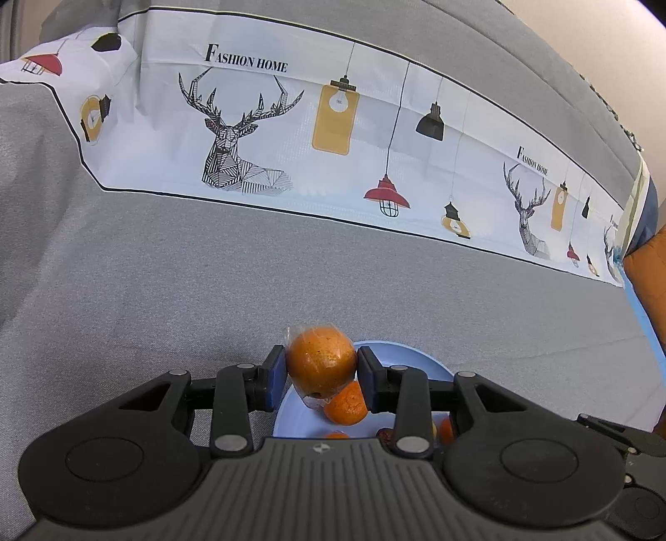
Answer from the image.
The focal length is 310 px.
gripper aperture needed for the orange fruit seen at (320,356)? (in centimetres) about 3.3 cm
